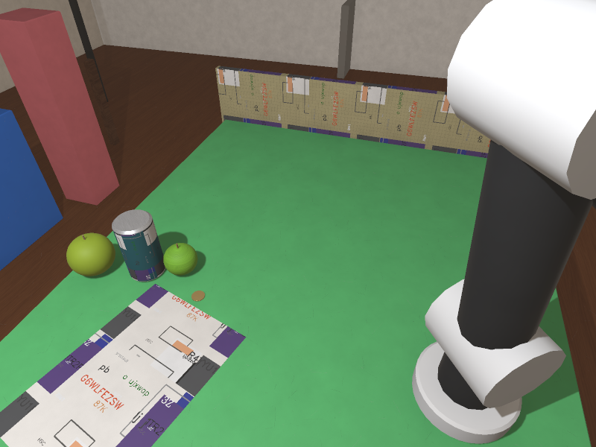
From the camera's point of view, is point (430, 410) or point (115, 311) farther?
point (115, 311)

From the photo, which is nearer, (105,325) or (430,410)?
(430,410)

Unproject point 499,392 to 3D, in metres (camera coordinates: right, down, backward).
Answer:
(0.223, 0.186, -0.450)

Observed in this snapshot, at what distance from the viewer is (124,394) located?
581mm

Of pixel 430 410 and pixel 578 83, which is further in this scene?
pixel 430 410

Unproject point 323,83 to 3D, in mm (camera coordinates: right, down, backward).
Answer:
(69, -375, -1088)

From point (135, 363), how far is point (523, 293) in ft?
1.757

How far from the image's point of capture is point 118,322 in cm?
67.7

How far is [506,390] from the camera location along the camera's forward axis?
1.493 ft

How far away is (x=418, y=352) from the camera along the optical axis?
63.3cm

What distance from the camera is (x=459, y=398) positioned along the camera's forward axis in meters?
0.528

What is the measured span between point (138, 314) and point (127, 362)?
0.090 meters

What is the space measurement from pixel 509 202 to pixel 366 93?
824 mm

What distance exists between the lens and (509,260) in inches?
13.71

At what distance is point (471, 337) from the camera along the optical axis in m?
0.454

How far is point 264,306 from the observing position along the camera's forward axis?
2.303 ft

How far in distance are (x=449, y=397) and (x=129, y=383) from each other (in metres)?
0.451
